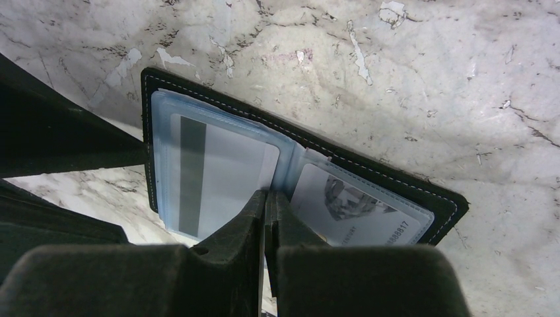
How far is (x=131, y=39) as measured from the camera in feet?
0.450

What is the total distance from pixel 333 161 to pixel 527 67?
72 millimetres

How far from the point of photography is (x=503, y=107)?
3.74 inches

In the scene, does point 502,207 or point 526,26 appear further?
point 502,207

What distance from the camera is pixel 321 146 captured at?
126mm

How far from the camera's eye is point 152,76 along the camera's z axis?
139 millimetres

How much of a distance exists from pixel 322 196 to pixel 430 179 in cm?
4.7

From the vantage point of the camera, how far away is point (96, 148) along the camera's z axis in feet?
0.452

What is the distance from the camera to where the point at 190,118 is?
5.44 inches

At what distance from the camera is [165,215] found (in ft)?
0.599

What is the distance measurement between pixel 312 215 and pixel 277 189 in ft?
0.072

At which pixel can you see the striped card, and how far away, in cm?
[218,165], 14.8 cm

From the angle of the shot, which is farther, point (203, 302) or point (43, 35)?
point (43, 35)

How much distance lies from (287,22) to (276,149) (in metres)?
0.054

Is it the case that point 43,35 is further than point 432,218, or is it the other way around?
point 43,35

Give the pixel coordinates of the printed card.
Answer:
(354, 205)

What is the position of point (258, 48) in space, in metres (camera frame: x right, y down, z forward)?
(-0.010, -0.046, 0.116)

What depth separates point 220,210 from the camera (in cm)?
16.4

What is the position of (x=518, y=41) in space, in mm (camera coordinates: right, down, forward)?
(71, -36, 85)
